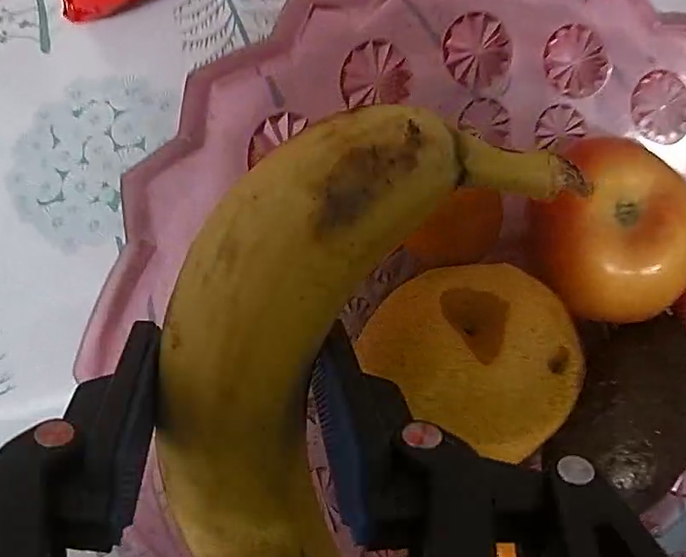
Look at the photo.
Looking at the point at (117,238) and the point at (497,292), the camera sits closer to the point at (497,292).
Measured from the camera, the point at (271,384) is 101 mm away.
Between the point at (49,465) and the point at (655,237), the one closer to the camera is the point at (49,465).
